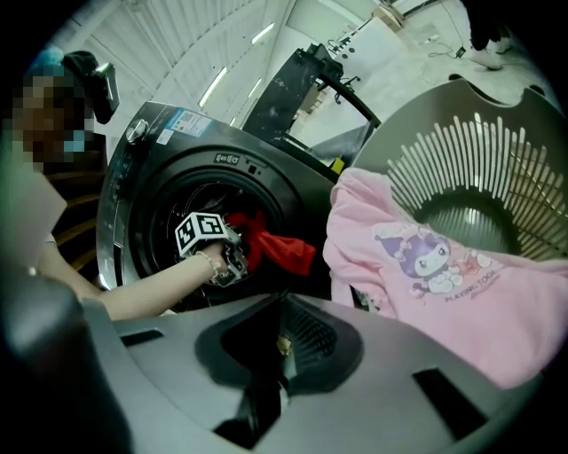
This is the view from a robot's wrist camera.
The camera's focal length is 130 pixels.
The washing machine near (177, 168) sits 24.5 cm from the camera.
The spot at pixel (385, 254) sits 16.9 cm from the camera.
The spot at pixel (333, 163) appears at a camera distance of 64.8 cm.
The camera sees the spot at pixel (193, 150) at a depth of 24.4 cm.
Looking through the camera, the spot at pixel (334, 165) is about 64.1 cm away.
The distance from the spot at pixel (193, 150) to the spot at pixel (334, 165) is 62.3 cm.
